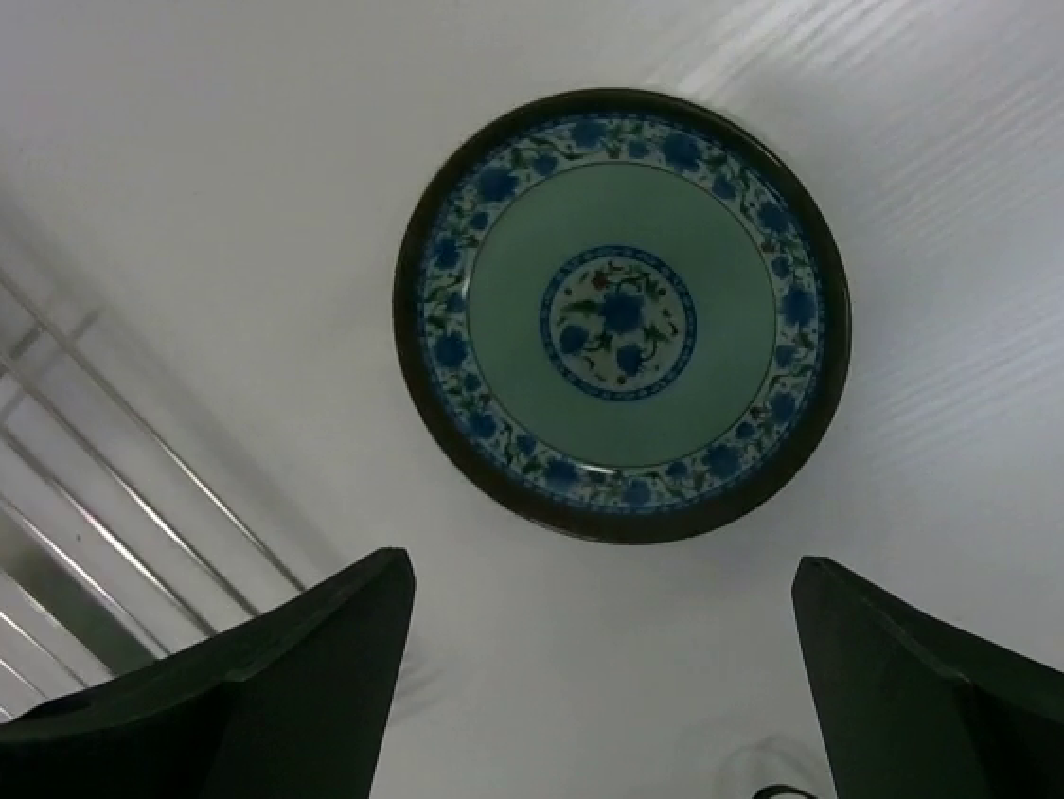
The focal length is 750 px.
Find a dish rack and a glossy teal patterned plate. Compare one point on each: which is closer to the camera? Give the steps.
Dish rack: at (125, 557), depth ≈ 34.6 cm
Glossy teal patterned plate: at (621, 307), depth ≈ 25.2 cm
Comparison: 25.2 < 34.6
Closer to the camera: glossy teal patterned plate
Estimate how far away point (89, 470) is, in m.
0.328
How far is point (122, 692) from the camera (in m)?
0.079
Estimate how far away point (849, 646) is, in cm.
11.5
